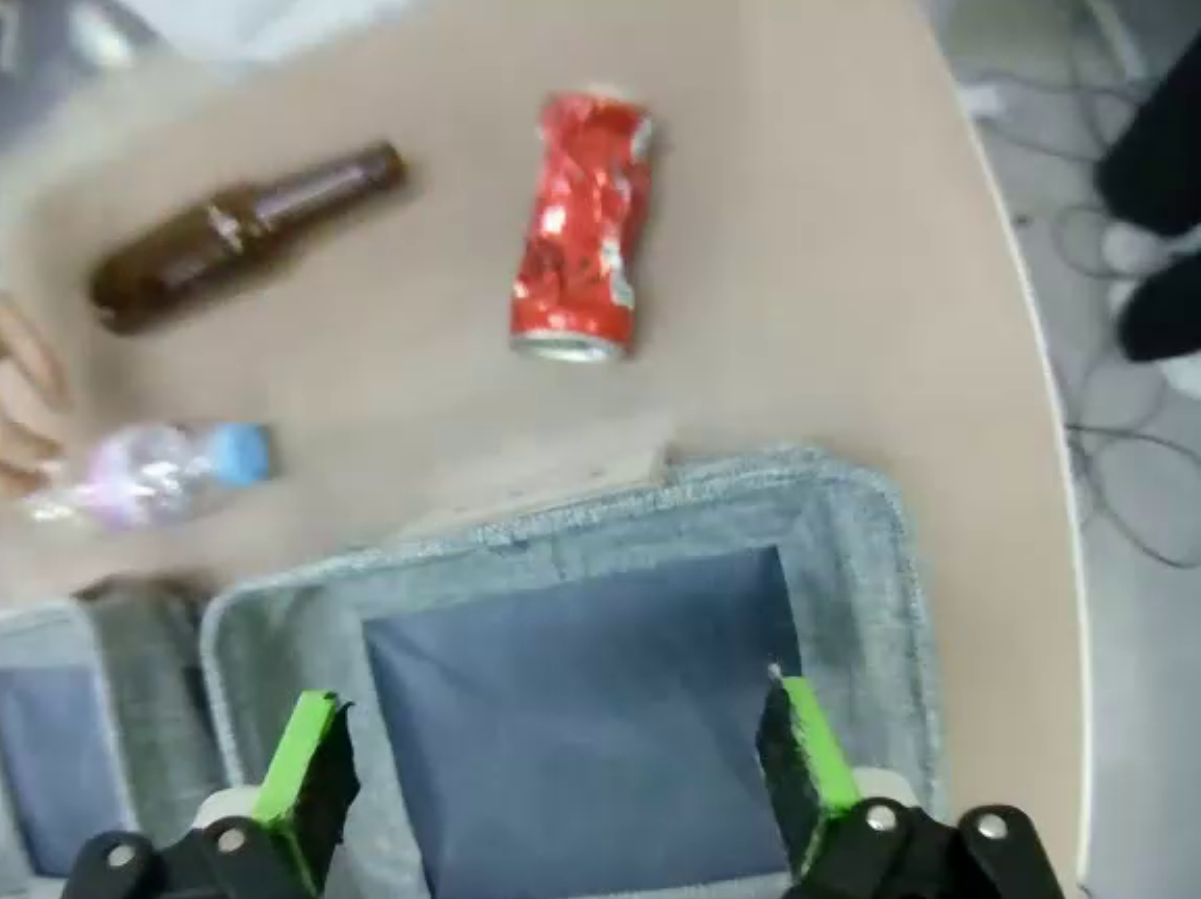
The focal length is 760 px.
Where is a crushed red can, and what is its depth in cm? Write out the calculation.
Location: (573, 300)
Edges: (531, 221), (638, 233)
Apparent size = √((638 − 531)² + (233 − 221)²) = 108 px
True size ≈ 4.8 cm
Depth = focal length × true size ÷ apparent size = 760 × 4.8 ÷ 108 = 33.8 cm
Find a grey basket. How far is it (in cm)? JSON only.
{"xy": [46, 727], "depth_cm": 43.2}
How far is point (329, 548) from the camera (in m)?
0.384
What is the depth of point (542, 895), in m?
0.350
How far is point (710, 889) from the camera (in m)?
0.330
